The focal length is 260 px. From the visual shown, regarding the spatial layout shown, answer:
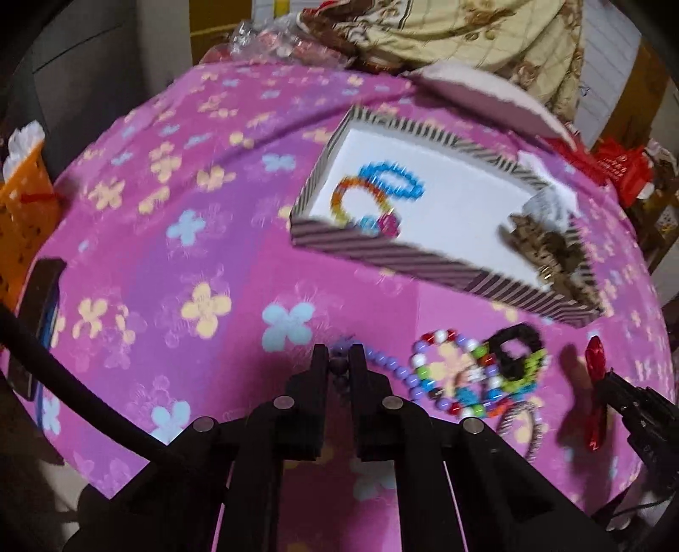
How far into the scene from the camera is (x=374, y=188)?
9.70 inches

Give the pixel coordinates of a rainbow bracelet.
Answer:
(339, 199)

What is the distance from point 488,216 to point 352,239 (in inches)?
7.41

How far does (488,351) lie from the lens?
0.170 meters

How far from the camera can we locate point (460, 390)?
15.6cm

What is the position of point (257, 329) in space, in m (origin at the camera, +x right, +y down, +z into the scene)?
(-0.056, 0.031, 0.170)

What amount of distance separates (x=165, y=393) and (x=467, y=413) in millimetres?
204

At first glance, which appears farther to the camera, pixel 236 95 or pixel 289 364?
pixel 236 95

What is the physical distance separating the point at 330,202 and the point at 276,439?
0.207 meters

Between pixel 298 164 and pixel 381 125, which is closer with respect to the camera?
pixel 298 164

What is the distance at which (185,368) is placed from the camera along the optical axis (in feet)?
0.485

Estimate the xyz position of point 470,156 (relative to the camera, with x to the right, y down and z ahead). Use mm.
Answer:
(184, -181, 303)

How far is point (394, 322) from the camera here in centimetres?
18.6

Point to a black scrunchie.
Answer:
(515, 347)

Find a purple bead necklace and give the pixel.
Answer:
(382, 364)

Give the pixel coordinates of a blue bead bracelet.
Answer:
(394, 178)

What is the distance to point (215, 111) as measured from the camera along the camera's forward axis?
33.6 centimetres

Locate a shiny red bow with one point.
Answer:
(596, 356)

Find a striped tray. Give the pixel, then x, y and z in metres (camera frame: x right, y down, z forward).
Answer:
(382, 251), at (0.031, -0.024, 0.187)

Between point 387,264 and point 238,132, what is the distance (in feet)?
0.824

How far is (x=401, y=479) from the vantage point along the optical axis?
0.155 ft

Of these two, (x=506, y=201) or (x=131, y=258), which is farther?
(x=506, y=201)

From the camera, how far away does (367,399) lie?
0.076 metres
